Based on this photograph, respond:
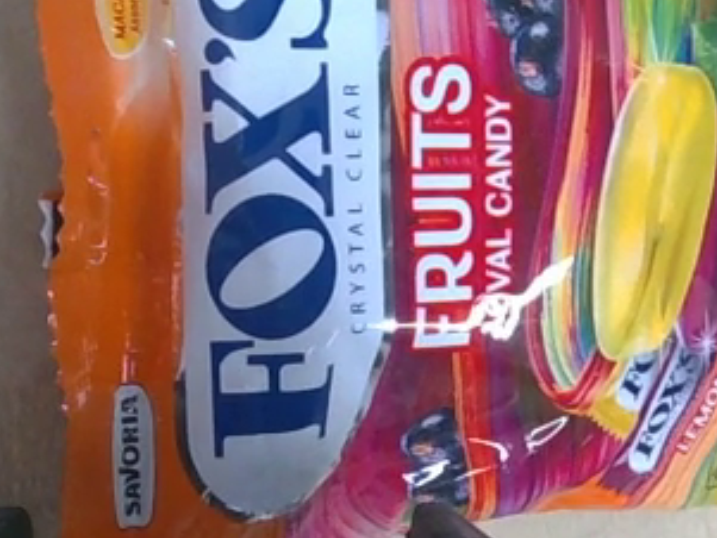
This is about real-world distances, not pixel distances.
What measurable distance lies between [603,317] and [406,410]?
0.137 ft

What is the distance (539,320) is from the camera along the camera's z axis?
0.160 metres

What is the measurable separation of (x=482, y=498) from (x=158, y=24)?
95 millimetres

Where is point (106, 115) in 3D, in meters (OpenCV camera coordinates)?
(-0.034, -0.021, 0.125)

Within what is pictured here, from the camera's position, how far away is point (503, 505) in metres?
0.167

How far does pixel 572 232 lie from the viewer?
16.2 centimetres

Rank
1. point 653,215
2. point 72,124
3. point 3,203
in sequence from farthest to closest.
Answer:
point 653,215 > point 3,203 > point 72,124

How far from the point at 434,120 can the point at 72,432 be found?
2.86 inches

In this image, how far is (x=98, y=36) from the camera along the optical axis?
0.125 metres

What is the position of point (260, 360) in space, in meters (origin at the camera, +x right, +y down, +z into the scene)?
(-0.015, 0.014, 0.139)

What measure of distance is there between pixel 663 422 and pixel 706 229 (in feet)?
0.125

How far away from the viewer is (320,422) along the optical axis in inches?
5.72

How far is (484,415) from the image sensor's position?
0.159 meters

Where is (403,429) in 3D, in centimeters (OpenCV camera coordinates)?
(0.7, 2.7, 15.2)

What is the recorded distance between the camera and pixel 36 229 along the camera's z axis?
14.6 cm

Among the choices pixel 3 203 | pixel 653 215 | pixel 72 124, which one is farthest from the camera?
pixel 653 215

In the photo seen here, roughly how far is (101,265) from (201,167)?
2.0 centimetres

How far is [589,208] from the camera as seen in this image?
0.164 meters

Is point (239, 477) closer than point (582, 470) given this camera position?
Yes

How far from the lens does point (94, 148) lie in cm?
12.4

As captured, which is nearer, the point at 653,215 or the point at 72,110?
the point at 72,110

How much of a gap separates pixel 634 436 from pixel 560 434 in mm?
21

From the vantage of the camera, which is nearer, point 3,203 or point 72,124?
point 72,124
